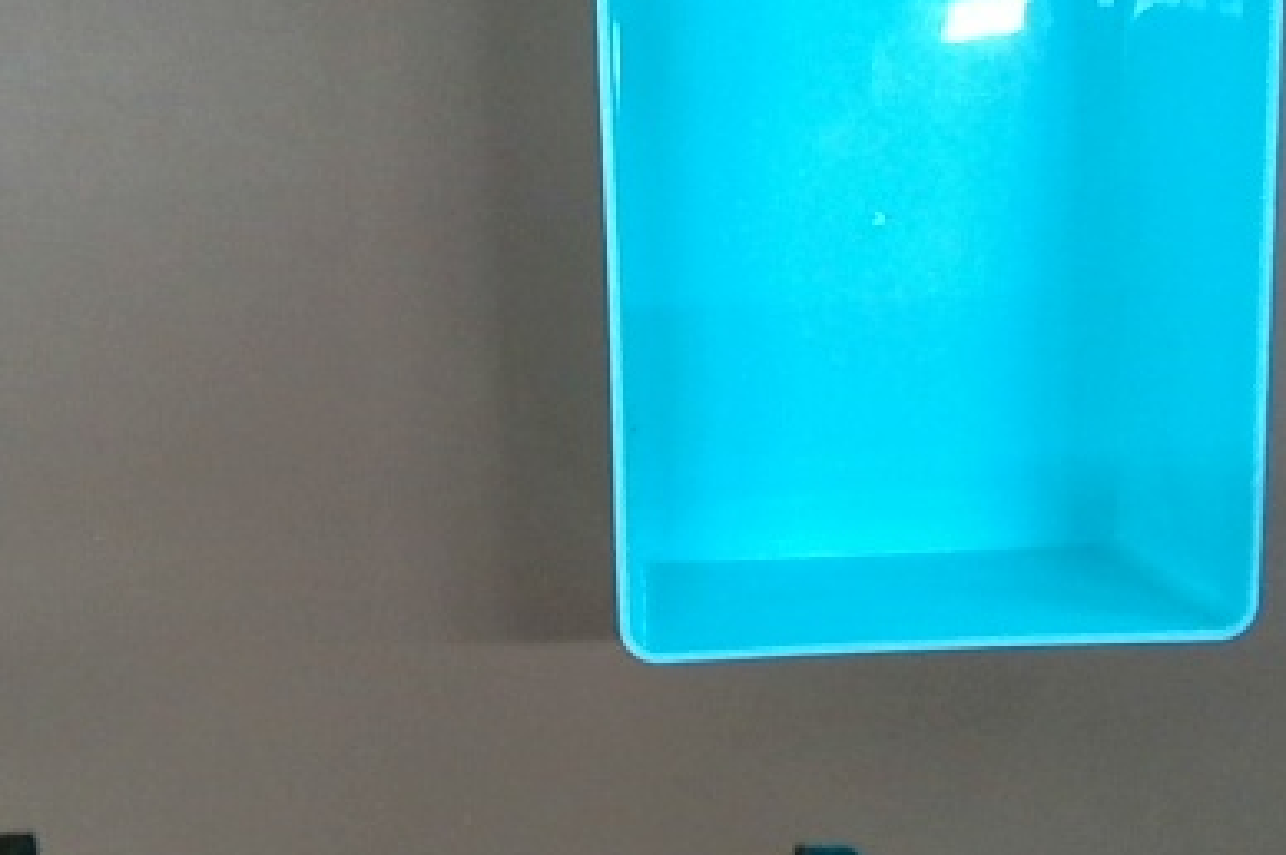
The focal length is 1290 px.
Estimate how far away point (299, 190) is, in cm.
56.4
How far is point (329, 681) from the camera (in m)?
0.598
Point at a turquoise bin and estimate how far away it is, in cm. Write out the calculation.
Location: (942, 18)
Edges: (608, 214), (1270, 189)
Size in pixels = √((1270 - 608)² + (214 - 189)²) = 662 px
Physical size ≈ 25.3 cm
Distance = focal length · physical size / size in pixels = 1290 · 25.3 / 662 = 49.3 cm
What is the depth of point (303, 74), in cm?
55.6
